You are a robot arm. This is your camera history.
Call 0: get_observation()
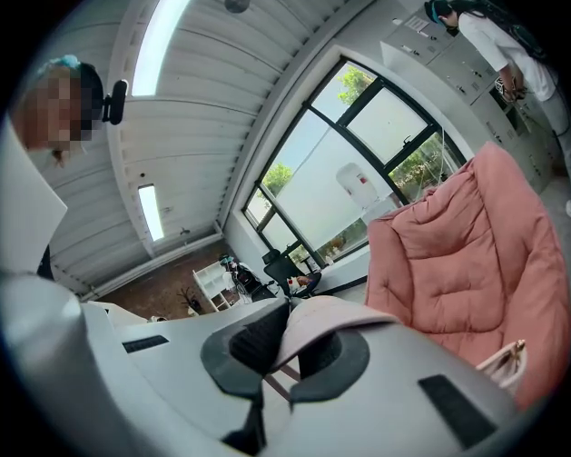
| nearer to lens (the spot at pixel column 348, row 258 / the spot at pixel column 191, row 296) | the spot at pixel column 348, row 258 |
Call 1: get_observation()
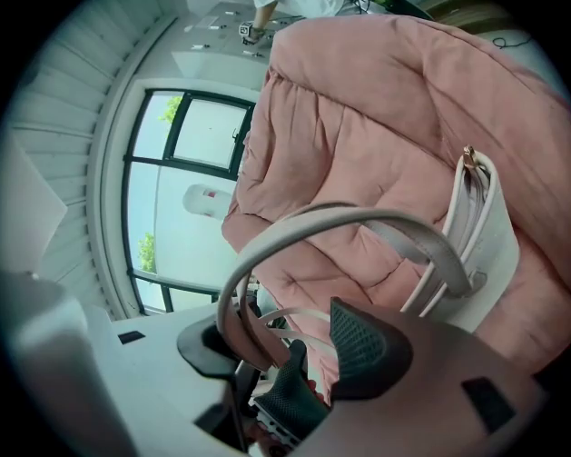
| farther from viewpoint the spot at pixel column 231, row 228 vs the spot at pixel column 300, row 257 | the spot at pixel column 231, row 228 |
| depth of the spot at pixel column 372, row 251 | 30 cm |
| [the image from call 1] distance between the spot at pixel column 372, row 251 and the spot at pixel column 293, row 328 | 28 cm |
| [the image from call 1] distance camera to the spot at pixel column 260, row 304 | 177 cm |
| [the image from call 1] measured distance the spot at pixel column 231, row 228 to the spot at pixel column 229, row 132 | 155 cm |
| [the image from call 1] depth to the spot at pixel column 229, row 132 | 138 cm |
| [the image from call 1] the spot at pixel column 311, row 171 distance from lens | 30 cm |
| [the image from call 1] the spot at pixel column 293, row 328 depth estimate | 31 cm |
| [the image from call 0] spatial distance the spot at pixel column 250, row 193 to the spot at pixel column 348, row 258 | 237 cm |
